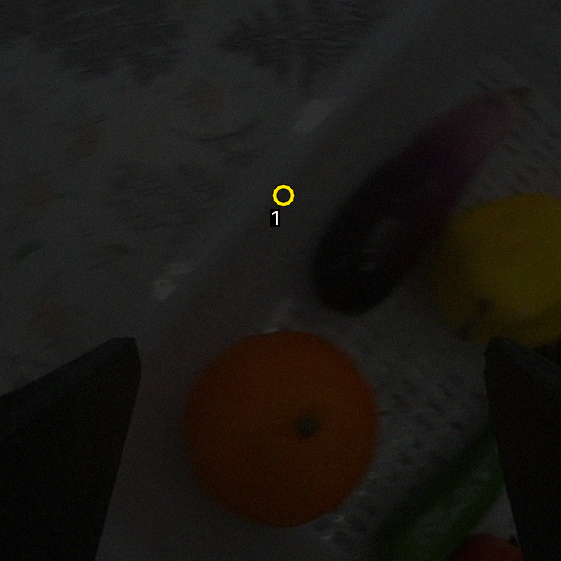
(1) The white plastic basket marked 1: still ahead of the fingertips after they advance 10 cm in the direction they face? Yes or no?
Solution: no
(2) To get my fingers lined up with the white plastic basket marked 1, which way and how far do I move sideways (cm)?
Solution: 1.0 cm to the left or so.
